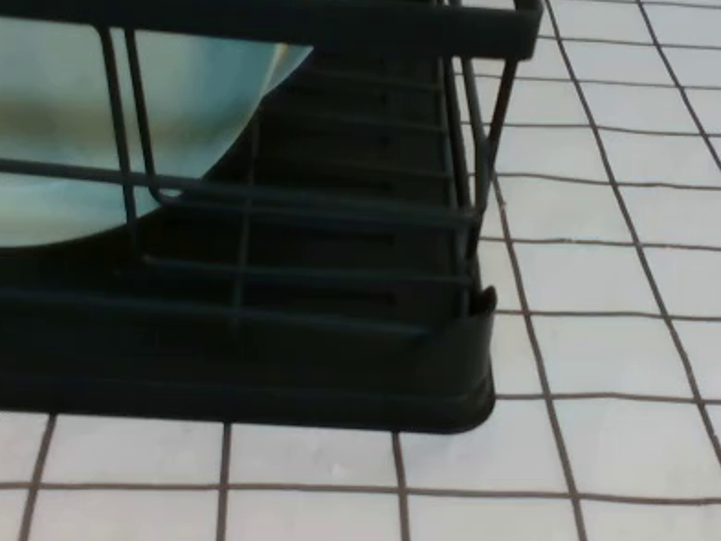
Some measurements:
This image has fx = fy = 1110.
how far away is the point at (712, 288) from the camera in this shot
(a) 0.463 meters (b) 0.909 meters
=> a
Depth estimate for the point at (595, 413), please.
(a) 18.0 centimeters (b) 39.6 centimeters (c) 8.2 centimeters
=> b
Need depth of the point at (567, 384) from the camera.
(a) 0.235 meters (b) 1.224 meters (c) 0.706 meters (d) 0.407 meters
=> d
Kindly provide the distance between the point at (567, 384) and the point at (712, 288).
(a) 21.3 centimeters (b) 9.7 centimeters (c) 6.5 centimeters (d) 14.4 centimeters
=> b
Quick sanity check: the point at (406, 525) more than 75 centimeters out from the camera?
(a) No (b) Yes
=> a
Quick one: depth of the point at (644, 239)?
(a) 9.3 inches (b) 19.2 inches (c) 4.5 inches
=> b
